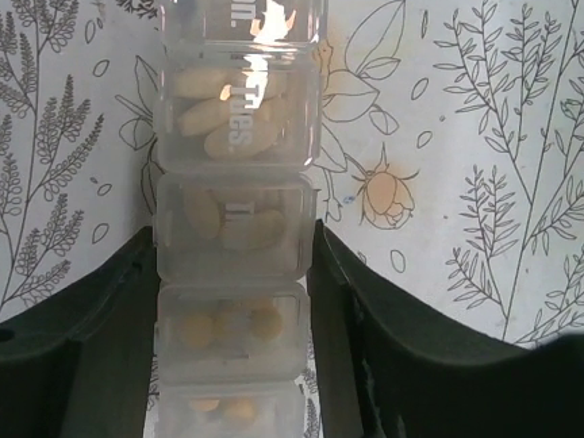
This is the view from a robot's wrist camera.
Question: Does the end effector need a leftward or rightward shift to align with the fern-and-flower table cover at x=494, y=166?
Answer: The fern-and-flower table cover at x=494, y=166? right.

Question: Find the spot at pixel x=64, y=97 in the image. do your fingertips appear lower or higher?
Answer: The fingertips are lower in the image.

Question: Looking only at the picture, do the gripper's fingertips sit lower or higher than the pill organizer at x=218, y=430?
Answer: The gripper's fingertips are higher in the picture.

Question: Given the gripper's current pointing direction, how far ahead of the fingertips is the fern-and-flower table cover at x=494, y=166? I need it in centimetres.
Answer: Around 2.7 cm to go.

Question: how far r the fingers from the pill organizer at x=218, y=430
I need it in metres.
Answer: Approximately 0.053 m.

